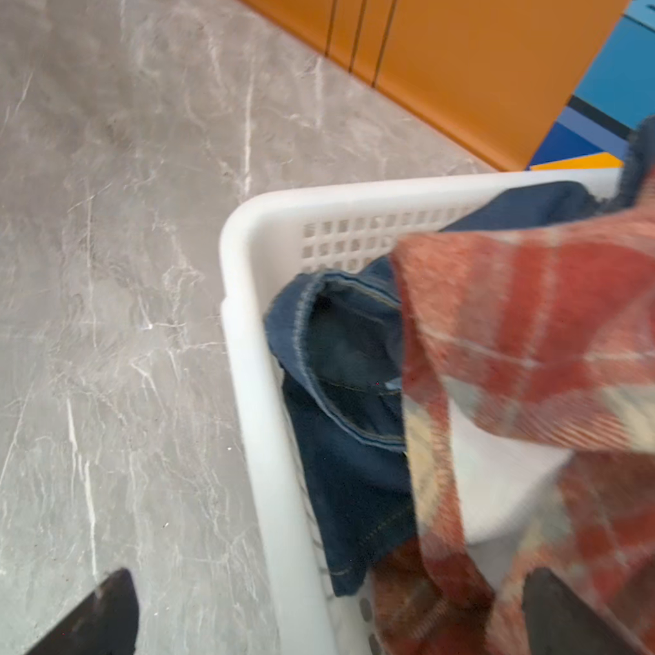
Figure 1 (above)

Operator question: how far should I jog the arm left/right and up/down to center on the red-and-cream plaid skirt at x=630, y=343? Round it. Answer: 10 cm right and 3 cm up.
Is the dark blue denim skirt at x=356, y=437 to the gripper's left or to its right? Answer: Right.
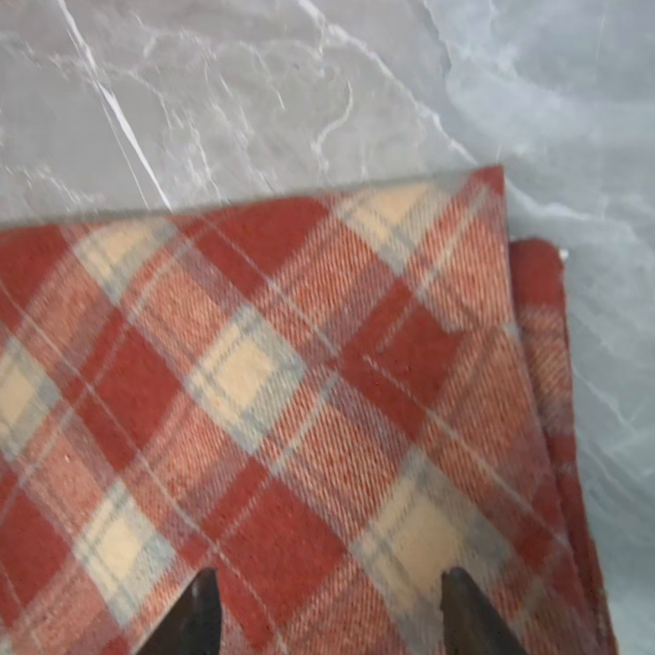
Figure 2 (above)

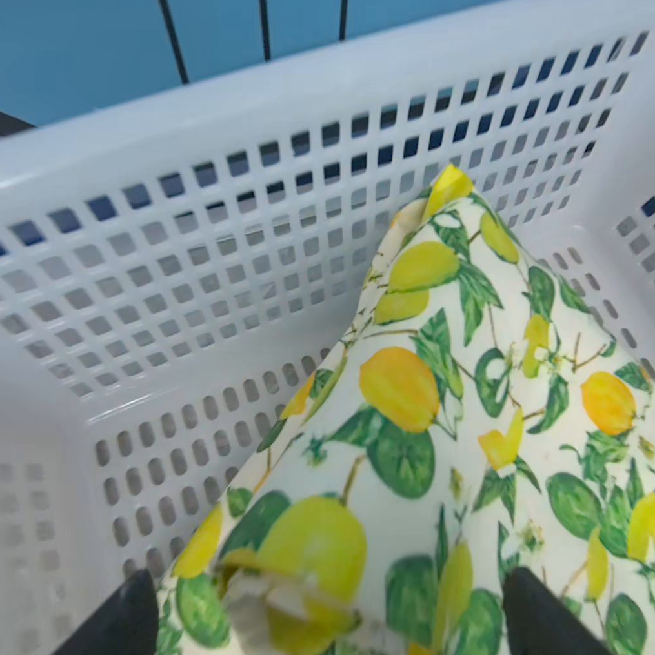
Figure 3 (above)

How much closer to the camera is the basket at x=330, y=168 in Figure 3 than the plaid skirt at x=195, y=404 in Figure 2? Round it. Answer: 3 cm.
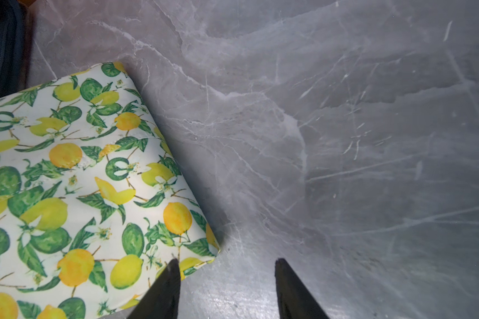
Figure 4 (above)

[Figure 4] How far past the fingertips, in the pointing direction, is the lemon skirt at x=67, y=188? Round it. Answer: 7 cm.
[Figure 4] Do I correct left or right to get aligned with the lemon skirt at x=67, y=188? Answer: Left.
